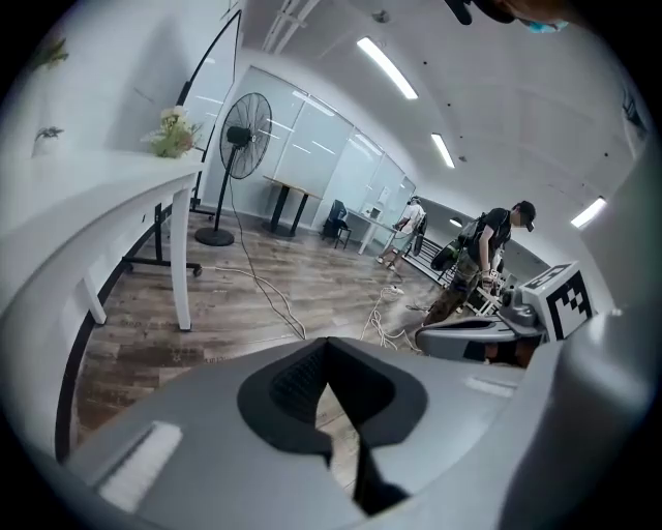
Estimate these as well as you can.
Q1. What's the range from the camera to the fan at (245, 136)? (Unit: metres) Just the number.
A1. 1.055

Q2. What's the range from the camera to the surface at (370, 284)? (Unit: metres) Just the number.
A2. 2.088

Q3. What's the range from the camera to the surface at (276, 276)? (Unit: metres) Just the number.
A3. 1.348

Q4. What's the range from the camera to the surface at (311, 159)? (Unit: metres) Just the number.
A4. 2.628

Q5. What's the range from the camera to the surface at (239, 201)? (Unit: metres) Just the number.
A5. 2.410

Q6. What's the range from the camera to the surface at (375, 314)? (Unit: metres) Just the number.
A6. 1.466

